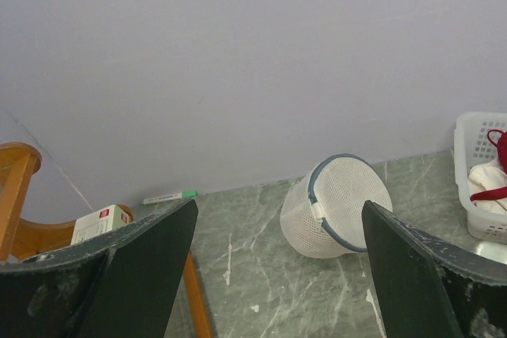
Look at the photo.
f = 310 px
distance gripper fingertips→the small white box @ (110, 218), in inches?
~13.1 inches
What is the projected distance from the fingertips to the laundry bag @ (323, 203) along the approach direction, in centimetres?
~16.2 centimetres
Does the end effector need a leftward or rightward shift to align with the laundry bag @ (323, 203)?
Right
